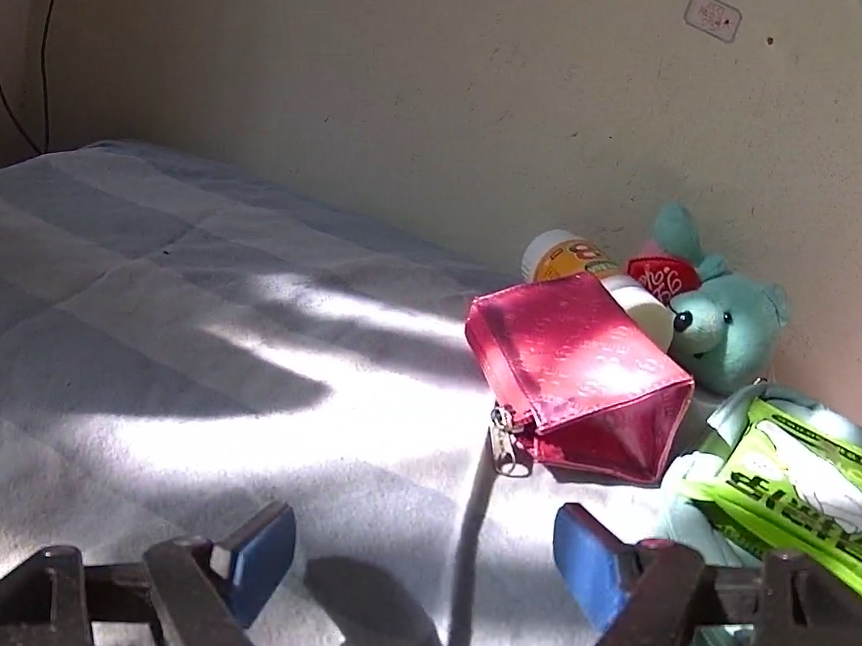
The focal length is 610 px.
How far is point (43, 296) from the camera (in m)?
0.233
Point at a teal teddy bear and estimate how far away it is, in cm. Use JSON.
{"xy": [730, 323], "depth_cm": 31.7}
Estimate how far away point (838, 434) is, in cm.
27.1
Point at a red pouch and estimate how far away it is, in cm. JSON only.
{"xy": [591, 395], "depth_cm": 22.3}
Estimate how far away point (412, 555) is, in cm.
17.9
